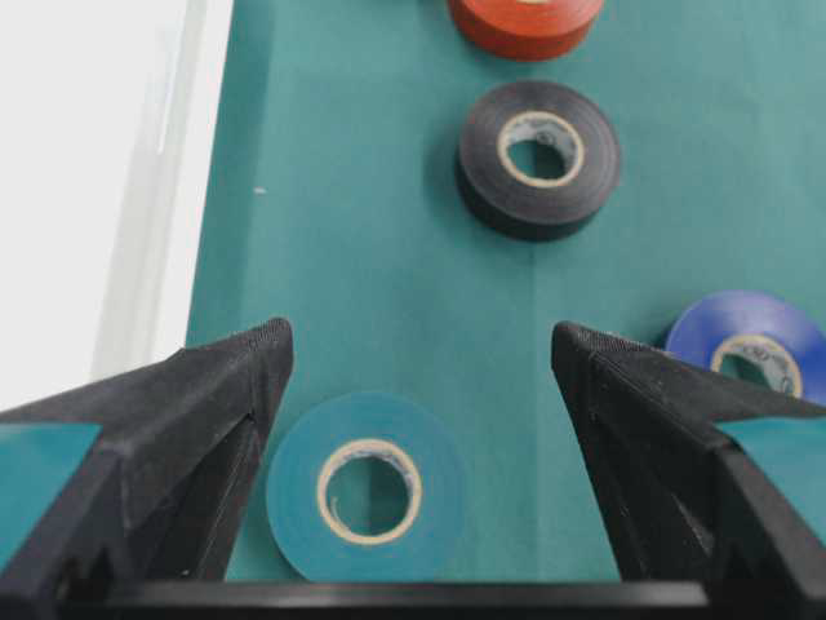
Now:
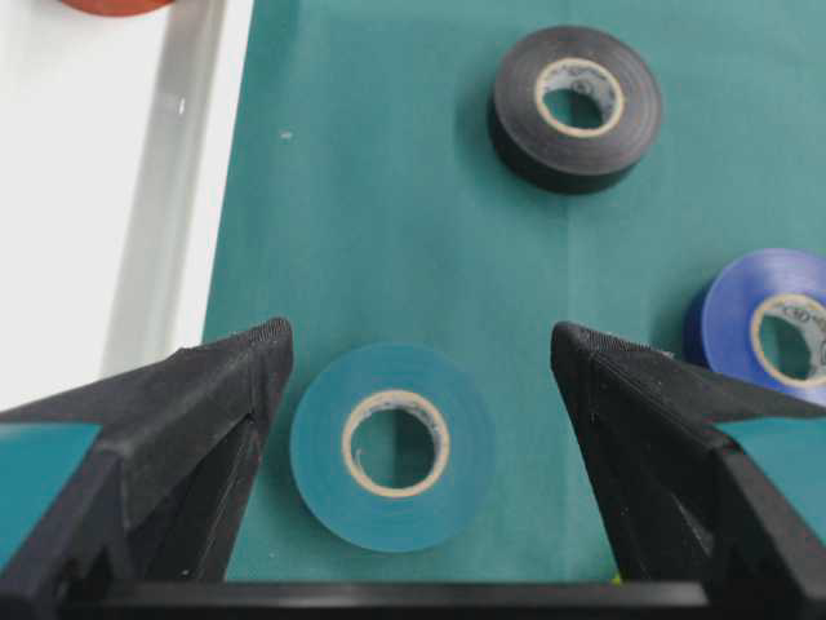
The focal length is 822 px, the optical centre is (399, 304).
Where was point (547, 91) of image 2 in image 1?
[511, 143]
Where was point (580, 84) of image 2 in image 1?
[542, 135]
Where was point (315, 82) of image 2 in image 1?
[287, 139]
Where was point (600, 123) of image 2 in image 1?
[562, 173]
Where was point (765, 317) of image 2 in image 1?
[726, 356]
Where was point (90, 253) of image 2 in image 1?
[70, 312]
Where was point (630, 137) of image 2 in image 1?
[591, 186]
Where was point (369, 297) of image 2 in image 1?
[343, 348]
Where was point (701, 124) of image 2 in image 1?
[660, 171]
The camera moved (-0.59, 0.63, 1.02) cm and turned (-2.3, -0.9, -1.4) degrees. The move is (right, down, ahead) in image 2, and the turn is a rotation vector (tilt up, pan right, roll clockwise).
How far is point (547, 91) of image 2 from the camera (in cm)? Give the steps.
Match in image 1: (511, 143)
Lens distortion: small
Without the rotation = (511, 143) rotated by (2.3, 0.9, 1.4) degrees = (530, 111)
Disparity in y = 111 - 91 = 20 px
Pixels from centre = 111 - 304 = -193 px
Depth = (focal length · move down - pixels from centre · move ahead) / disparity = (822 · 0.63 - (-193) · 1.02) / 20 = (517.86 - (-196.86)) / 20 = 714.72 / 20 = 35.7 cm
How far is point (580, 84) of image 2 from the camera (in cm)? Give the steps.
Match in image 1: (542, 135)
Lens distortion: small
Without the rotation = (542, 135) rotated by (2.3, 0.9, 1.4) degrees = (561, 104)
Disparity in y = 104 - 84 = 20 px
Pixels from centre = 104 - 304 = -200 px
Depth = (focal length · move down - pixels from centre · move ahead) / disparity = (822 · 0.63 - (-200) · 1.02) / 20 = (517.86 - (-204)) / 20 = 721.86 / 20 = 36.1 cm
